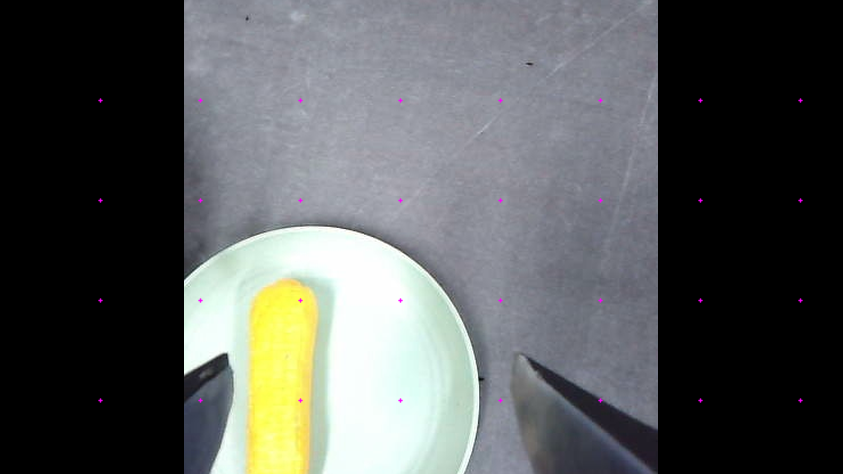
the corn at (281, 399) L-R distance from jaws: left: 0.050 m
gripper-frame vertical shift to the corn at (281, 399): down: 0.097 m
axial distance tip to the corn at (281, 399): 0.121 m
